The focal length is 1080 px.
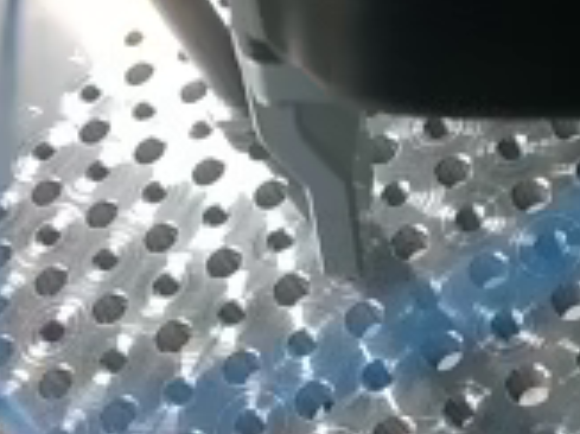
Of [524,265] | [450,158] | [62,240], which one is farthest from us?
[62,240]

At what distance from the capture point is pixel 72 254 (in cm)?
27.2

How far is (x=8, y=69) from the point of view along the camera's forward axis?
0.322m

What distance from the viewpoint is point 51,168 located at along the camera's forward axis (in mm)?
292

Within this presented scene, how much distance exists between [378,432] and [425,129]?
7.4 cm

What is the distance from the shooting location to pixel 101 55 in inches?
12.21

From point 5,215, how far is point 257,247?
0.243 feet

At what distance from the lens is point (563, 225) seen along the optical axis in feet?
0.725

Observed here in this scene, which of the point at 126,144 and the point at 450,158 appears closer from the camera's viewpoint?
the point at 450,158

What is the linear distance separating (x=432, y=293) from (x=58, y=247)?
99mm

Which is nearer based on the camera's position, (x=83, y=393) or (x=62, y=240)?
(x=83, y=393)

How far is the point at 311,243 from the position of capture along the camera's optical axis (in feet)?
0.807

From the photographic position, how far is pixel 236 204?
261 mm

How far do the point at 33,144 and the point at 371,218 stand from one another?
0.104 m

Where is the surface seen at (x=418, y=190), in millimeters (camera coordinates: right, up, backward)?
(28, 6, -241)

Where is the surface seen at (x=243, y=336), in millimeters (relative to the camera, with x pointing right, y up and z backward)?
(-10, -26, -239)

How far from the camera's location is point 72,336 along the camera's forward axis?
0.258 meters

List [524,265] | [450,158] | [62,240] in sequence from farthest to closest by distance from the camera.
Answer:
[62,240] → [450,158] → [524,265]

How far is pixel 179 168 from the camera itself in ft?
0.899

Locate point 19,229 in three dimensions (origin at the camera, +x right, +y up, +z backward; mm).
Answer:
(-66, -3, -284)

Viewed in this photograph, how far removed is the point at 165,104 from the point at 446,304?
10.3cm

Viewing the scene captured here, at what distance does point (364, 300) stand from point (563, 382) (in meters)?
0.049

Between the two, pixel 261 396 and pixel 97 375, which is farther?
pixel 97 375
